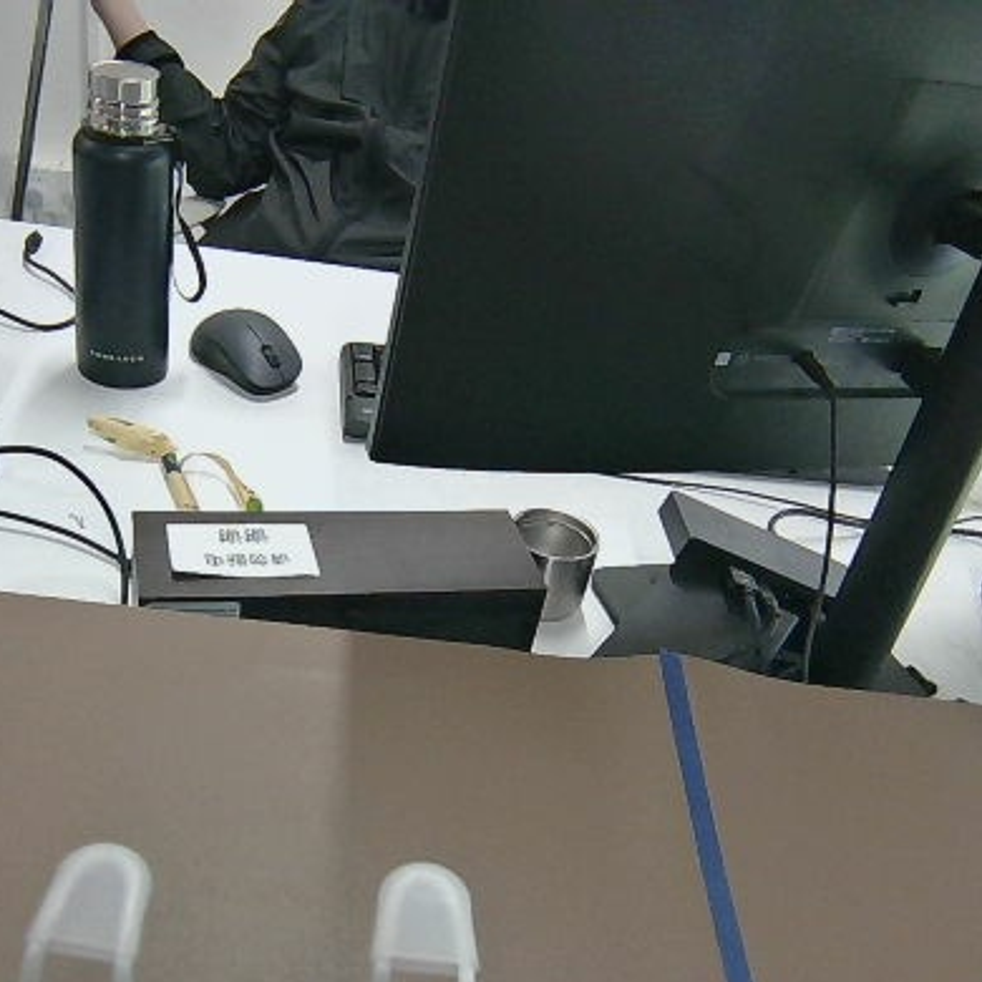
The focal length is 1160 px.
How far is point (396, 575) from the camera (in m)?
0.646
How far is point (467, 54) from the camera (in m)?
0.473
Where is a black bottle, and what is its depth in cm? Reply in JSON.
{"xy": [124, 144], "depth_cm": 79.9}
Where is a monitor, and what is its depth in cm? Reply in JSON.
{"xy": [678, 200], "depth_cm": 53.4}
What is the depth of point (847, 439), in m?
0.661
